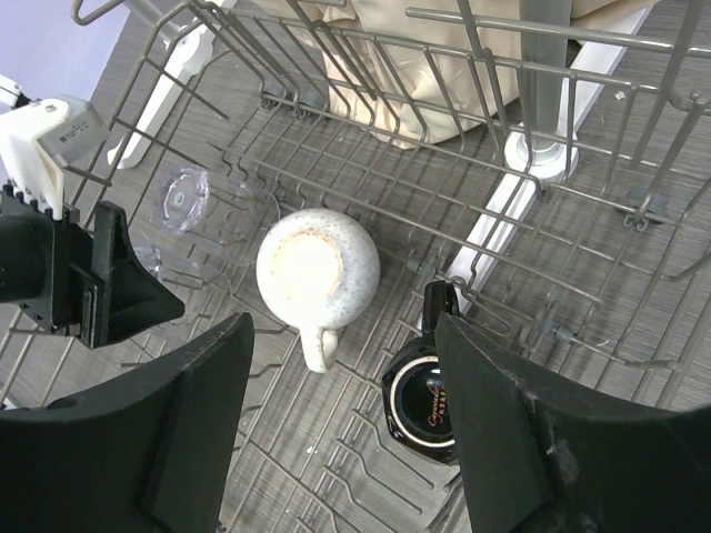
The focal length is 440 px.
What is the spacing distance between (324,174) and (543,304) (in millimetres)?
255

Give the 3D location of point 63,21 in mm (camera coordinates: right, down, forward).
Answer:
(-438, -383, 662)

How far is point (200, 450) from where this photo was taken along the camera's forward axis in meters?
0.100

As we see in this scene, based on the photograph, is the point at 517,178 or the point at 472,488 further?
the point at 517,178

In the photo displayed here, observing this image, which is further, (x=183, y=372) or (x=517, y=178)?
(x=517, y=178)

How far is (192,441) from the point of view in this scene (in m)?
0.095

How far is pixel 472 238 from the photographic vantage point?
0.373 m

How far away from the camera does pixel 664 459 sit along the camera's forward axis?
0.047 metres

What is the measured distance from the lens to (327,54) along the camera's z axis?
336mm

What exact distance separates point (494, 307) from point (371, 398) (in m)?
0.139

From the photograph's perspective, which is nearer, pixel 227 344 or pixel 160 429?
pixel 160 429

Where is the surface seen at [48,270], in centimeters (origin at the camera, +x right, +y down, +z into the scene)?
(-18.9, -0.1, 27.1)

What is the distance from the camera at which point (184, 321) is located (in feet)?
1.671

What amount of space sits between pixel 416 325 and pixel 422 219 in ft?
0.335

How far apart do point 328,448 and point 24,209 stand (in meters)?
0.309

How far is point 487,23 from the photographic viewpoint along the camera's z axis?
0.656 ft

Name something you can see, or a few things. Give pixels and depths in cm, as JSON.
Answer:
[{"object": "white mug", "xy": [317, 268], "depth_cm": 30.7}]

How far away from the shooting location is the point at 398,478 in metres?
0.370
